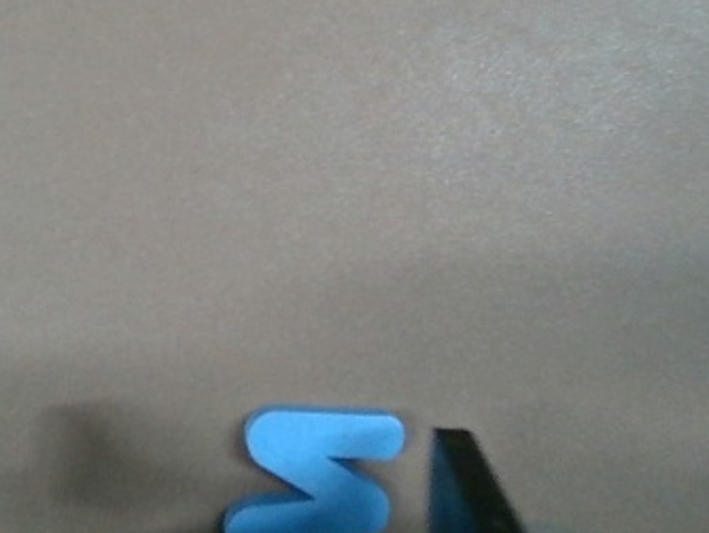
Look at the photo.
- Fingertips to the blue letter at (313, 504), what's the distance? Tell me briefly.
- The blue letter at (313, 504) is located 0.022 metres from the end effector's fingertips.
